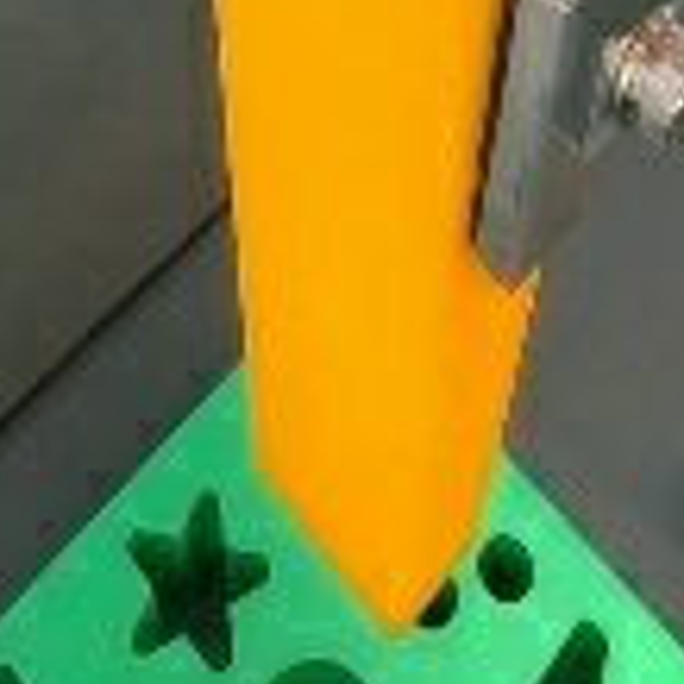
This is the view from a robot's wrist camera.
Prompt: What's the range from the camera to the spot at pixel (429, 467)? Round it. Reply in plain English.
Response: The spot at pixel (429, 467) lies at roughly 0.19 m from the camera.

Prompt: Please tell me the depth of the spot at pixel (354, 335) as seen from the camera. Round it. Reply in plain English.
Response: The spot at pixel (354, 335) lies at roughly 0.17 m from the camera.

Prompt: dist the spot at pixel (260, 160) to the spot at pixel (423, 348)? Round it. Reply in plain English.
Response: The direct distance between the spot at pixel (260, 160) and the spot at pixel (423, 348) works out to 0.04 m.

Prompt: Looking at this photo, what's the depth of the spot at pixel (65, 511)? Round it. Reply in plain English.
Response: The spot at pixel (65, 511) appears at a camera distance of 0.44 m.

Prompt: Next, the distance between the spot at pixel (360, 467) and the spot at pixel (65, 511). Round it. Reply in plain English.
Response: distance from the spot at pixel (360, 467) to the spot at pixel (65, 511) is roughly 0.28 m

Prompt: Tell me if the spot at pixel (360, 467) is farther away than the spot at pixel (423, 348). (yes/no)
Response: yes

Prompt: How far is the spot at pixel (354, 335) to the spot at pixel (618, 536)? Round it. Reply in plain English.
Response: Between the spot at pixel (354, 335) and the spot at pixel (618, 536), the distance is 0.31 m.

